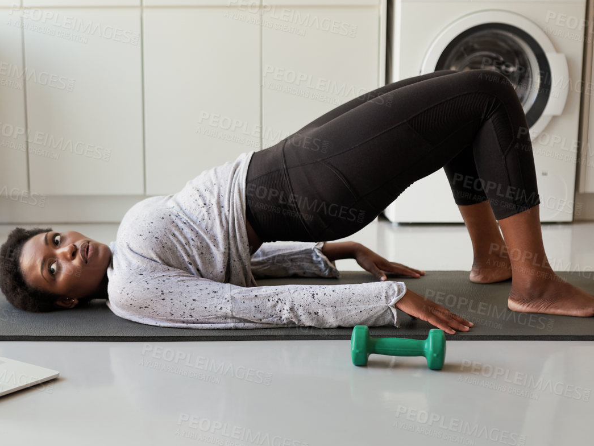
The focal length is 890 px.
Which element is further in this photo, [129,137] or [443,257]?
[129,137]

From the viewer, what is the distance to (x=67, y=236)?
2160mm

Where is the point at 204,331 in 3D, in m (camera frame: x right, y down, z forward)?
(-0.22, 0.26, 2.15)

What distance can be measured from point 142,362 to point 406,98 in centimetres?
87

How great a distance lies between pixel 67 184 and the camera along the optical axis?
378 cm

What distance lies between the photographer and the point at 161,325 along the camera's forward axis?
2173 millimetres

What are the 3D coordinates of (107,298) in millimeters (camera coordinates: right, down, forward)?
(-490, 196, 2278)

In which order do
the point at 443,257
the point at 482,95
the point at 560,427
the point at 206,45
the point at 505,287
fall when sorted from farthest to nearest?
the point at 206,45 > the point at 443,257 > the point at 505,287 > the point at 482,95 > the point at 560,427

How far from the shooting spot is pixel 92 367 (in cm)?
192

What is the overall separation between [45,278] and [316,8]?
2022 mm

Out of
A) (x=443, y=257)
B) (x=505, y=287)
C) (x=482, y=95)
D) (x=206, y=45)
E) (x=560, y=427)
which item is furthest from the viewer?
(x=206, y=45)

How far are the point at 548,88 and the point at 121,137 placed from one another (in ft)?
5.82

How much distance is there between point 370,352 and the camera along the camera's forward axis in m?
1.91

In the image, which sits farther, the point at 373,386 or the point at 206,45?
the point at 206,45

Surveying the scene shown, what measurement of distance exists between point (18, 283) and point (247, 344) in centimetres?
59

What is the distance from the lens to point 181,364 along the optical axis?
6.44ft

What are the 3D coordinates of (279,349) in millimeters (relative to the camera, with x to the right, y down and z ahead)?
(-41, 293, 2068)

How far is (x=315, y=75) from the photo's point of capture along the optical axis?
3789mm

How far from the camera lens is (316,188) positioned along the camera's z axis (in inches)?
83.6

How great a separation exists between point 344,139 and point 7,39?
2.08 m

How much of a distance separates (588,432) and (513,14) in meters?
2.44

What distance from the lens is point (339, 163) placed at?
2114mm
